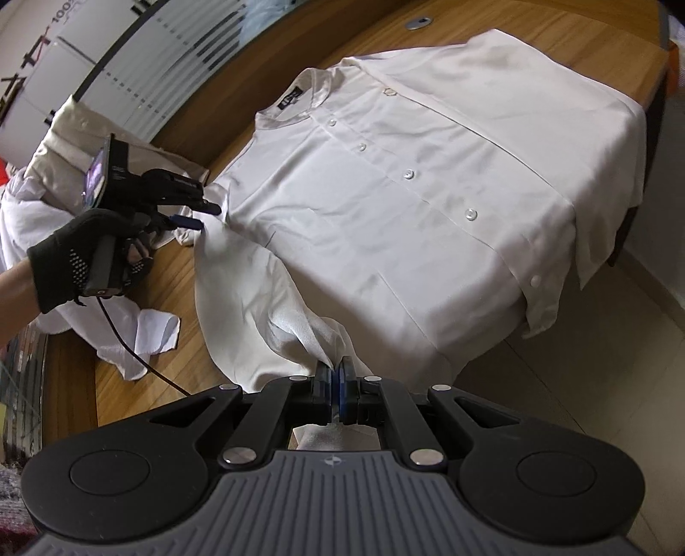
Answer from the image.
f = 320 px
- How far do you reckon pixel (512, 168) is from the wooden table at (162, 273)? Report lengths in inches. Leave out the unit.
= 20.9
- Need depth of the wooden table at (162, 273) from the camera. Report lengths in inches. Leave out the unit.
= 19.8
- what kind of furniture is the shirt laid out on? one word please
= table
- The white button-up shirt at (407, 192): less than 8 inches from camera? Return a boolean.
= false
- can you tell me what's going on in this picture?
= a pale button-up shirt is spread out on a wooden table while a black gripper pinches part of it and a gloved hand holds another gripper device on the left.
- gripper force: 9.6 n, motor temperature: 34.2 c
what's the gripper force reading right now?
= 9.6 n
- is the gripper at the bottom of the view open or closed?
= closed, pinching some fabric
